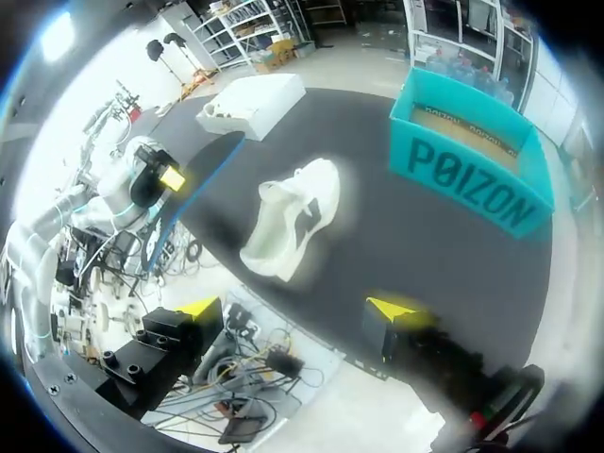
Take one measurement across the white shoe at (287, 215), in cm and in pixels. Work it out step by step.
Real size ≈ 13.9 cm
Edges: (260, 207), (325, 226)
Size in pixels = sqrt((325 - 260)^2 + (226 - 207)^2) = 68 px
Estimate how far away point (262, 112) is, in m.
0.55
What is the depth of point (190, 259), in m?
1.54
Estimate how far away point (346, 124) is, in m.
0.52
